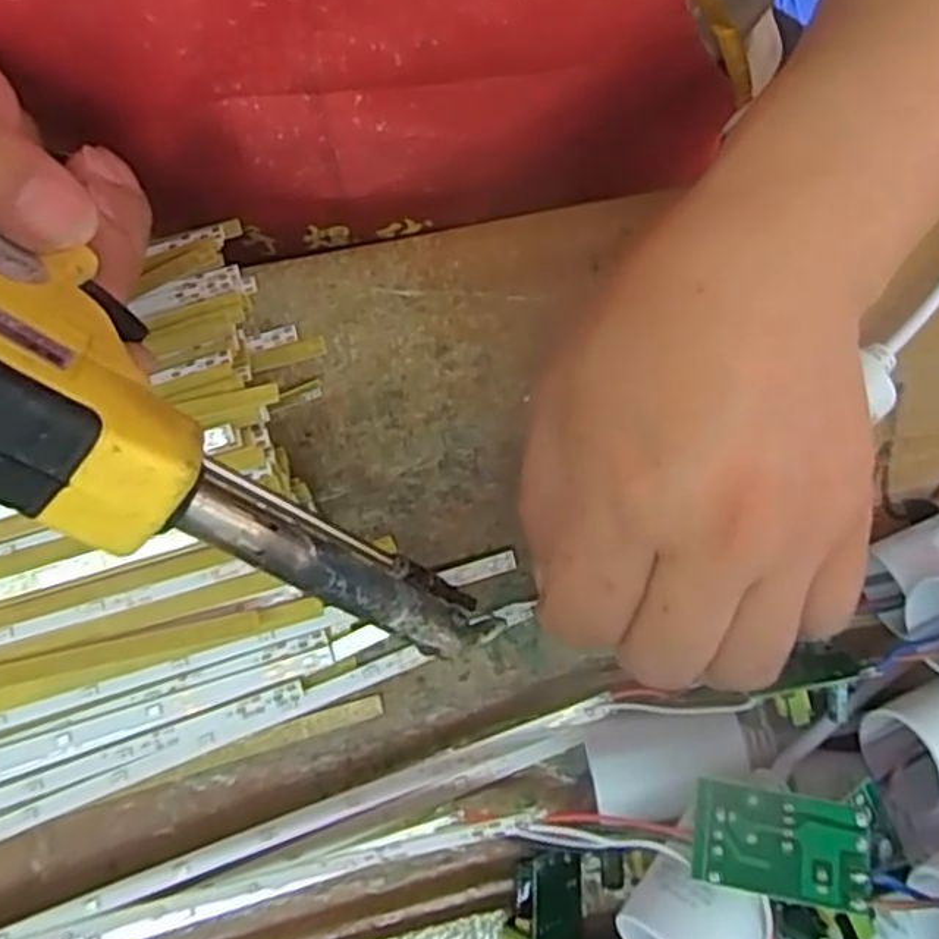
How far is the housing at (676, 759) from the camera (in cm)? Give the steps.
Edge pixels: (588, 770), (752, 765)
Actual size: about 4.7 cm
Size in pixels = sqrt((752 - 588)^2 + (770 - 765)^2) = 164 px
Focal length: about 830 px
Depth = focal length * actual size / size in pixels = 830 * 4.7 / 164 = 23.8 cm
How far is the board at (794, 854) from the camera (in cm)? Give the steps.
Edge pixels: (692, 834), (876, 871)
Actual size: about 4.2 cm
Size in pixels = sqrt((876 - 692)^2 + (871 - 834)^2) = 188 px
Depth = focal length * actual size / size in pixels = 830 * 4.2 / 188 = 18.5 cm
